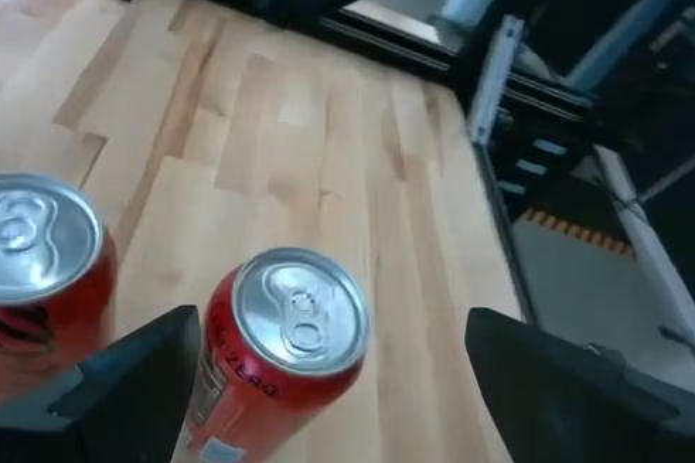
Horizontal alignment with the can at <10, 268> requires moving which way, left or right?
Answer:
Left.
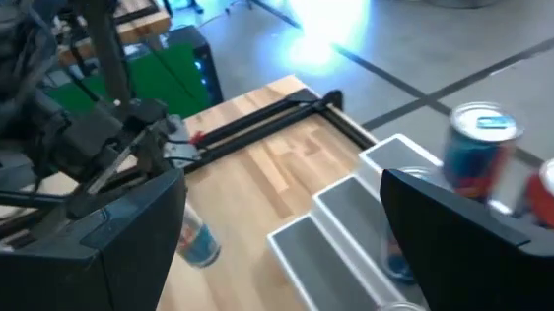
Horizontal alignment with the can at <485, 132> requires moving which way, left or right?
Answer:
Right.
